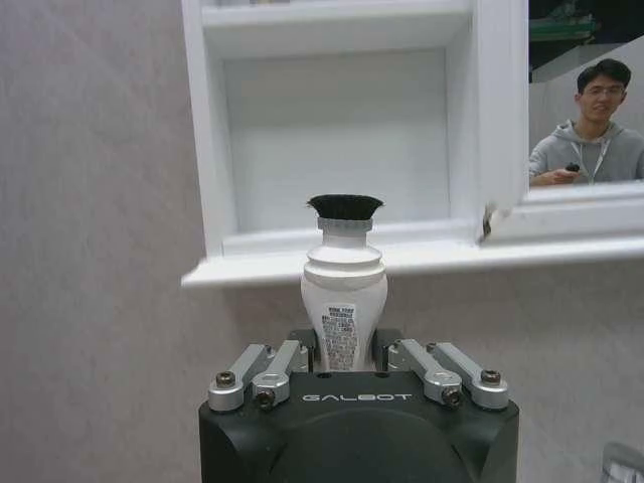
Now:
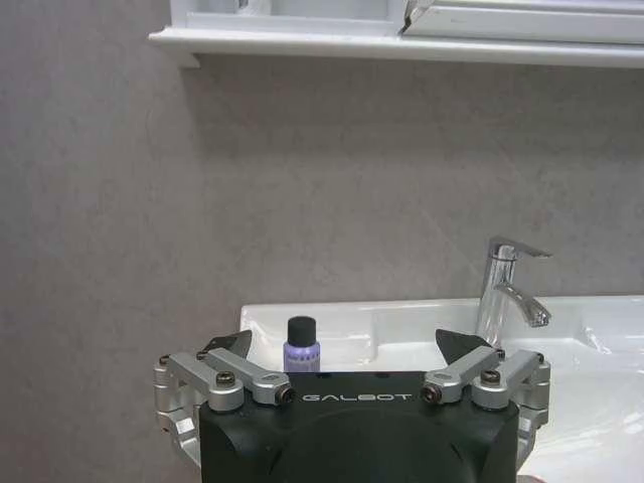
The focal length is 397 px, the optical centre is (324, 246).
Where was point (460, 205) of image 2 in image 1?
[553, 389]
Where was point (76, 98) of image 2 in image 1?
[105, 308]
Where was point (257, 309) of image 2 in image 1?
out of view
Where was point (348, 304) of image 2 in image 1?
out of view
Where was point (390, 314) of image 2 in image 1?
out of view
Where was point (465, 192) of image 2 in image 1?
[558, 374]
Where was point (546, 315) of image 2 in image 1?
out of view
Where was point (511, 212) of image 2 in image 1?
[619, 392]
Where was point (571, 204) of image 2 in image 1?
out of view
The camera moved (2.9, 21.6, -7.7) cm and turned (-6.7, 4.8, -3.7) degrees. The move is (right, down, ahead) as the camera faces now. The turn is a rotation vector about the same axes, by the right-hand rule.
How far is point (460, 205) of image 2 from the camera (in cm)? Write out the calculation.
Same point in image 1: (553, 389)
Lens distortion: small
Without the rotation = (553, 389) rotated by (6.7, -4.8, 3.7) degrees = (496, 346)
Shift in y = 346 - 205 = 141 px
Pixels from centre = 346 - 246 = 100 px
Depth = (focal length * move down - pixels from centre * move ahead) / shift = (397 * 21.6 - 100 * (-7.7)) / 141 = (8575.2 - (-770)) / 141 = 9345.2 / 141 = 66.3 cm
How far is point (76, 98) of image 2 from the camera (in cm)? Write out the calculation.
Same point in image 1: (105, 308)
Lens distortion: small
Without the rotation = (105, 308) rotated by (6.7, -4.8, 3.7) degrees = (60, 247)
Shift in y = 247 - 98 = 149 px
Pixels from centre = 247 - 246 = 1 px
Depth = (focal length * move down - pixels from centre * move ahead) / shift = (397 * 21.6 - 1 * (-7.7)) / 149 = (8575.2 - (-7.7)) / 149 = 8582.9 / 149 = 57.6 cm
